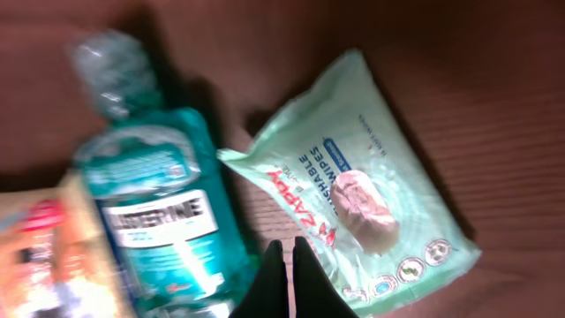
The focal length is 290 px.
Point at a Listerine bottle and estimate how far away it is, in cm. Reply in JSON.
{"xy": [147, 163], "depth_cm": 13.5}
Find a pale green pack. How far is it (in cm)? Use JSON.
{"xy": [332, 132], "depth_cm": 14.6}
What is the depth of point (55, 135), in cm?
18.5
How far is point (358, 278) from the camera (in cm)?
16.1
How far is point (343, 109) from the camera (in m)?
0.144
